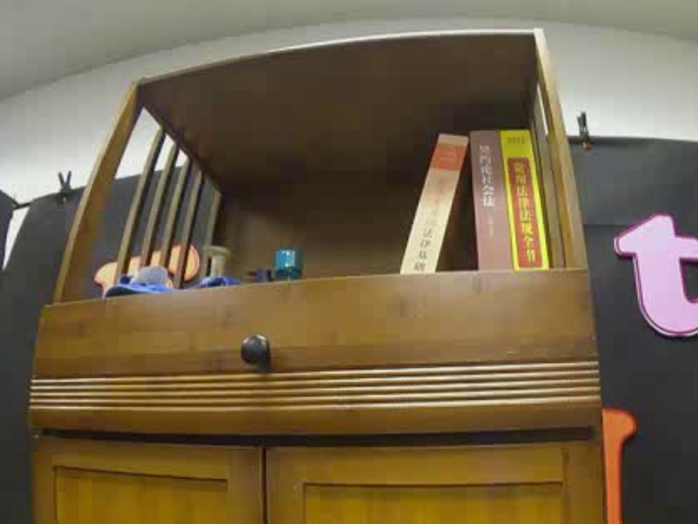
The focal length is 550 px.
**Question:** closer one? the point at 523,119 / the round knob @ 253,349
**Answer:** the round knob @ 253,349

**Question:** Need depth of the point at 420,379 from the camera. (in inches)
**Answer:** about 16.3 in

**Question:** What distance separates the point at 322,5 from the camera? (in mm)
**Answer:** about 2523 mm

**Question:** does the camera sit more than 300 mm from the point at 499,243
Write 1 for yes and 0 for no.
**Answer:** 1

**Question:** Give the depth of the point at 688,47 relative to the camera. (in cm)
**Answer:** about 212.7 cm

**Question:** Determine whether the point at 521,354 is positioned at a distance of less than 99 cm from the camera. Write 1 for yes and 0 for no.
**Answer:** 1

